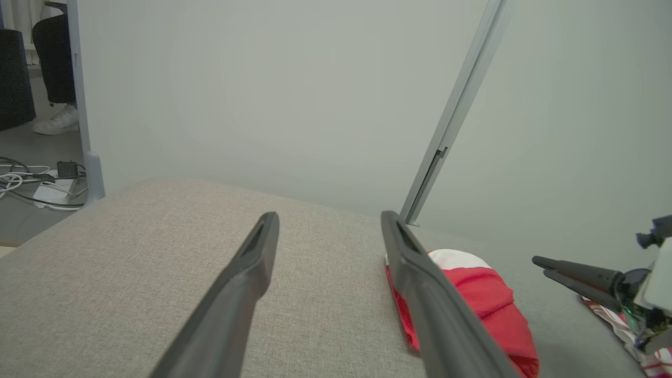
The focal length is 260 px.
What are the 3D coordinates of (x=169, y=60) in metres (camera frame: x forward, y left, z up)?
(0.638, 0.423, 0.356)

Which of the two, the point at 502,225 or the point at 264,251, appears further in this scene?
the point at 502,225

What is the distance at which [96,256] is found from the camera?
0.275 m

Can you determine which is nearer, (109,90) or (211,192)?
(211,192)

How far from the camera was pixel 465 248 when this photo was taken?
50.7cm

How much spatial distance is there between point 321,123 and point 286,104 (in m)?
0.105

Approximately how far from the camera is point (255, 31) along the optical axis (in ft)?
2.018

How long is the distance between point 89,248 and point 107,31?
25.18 inches

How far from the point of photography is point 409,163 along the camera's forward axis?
76.7cm

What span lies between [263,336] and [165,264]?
0.142 metres

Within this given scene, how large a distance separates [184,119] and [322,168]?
0.407 metres

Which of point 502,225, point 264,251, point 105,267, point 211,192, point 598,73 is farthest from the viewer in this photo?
point 502,225

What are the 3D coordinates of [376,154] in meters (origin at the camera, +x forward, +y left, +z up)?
(0.753, -0.117, 0.135)

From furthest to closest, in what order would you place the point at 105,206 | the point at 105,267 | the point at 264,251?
the point at 105,206 > the point at 105,267 > the point at 264,251

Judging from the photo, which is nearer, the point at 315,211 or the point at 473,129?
the point at 315,211

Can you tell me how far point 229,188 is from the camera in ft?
1.654

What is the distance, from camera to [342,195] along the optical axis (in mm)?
810

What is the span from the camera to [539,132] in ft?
2.399

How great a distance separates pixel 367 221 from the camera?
0.512 meters

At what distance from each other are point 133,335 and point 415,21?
30.35 inches

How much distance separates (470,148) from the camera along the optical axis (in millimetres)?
758

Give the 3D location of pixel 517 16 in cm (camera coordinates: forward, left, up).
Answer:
(61.0, -44.8, 45.6)

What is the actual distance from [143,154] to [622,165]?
1.471 m
